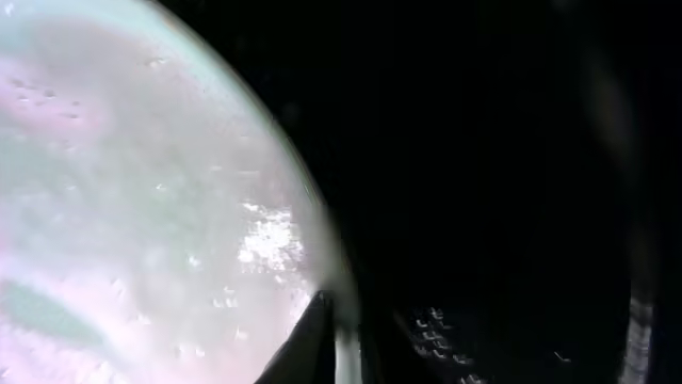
point (x=101, y=177) camera range: 12 cm
point (x=252, y=81) camera range: 10 cm
point (x=29, y=107) camera range: 12 cm
point (x=97, y=45) camera range: 11 cm
